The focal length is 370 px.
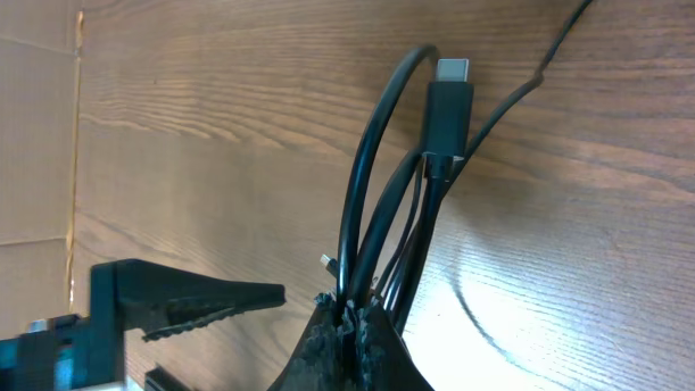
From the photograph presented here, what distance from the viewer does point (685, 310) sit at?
0.782ft

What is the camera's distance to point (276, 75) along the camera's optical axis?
430mm

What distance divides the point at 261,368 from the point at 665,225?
1.424ft

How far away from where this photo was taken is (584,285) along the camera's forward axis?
268mm

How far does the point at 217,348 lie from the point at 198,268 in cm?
11.4

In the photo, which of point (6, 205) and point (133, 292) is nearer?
point (133, 292)

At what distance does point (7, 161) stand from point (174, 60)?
1.413ft

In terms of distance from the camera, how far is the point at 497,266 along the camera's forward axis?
11.85 inches

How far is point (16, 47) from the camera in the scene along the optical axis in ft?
2.164

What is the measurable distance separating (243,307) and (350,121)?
0.235 metres

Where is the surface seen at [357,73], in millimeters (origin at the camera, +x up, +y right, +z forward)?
(122, 10, 369)

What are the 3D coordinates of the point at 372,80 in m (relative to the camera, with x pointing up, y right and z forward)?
(0.113, 0.024, 0.360)

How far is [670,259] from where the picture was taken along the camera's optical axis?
24.1 centimetres

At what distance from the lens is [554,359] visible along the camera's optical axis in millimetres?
280

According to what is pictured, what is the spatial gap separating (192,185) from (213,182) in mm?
49

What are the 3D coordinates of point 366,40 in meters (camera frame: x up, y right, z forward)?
(0.152, 0.019, 0.362)

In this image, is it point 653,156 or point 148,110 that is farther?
point 148,110

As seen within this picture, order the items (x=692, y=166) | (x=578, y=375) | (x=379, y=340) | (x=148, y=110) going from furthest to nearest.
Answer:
(x=148, y=110) > (x=578, y=375) > (x=692, y=166) > (x=379, y=340)

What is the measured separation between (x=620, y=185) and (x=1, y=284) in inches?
39.34

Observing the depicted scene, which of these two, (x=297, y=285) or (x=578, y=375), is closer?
(x=578, y=375)

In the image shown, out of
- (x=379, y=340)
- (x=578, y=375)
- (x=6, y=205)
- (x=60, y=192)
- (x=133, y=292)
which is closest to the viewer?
(x=379, y=340)

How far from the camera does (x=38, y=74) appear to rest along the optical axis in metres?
0.692

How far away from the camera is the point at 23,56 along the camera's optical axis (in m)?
0.669
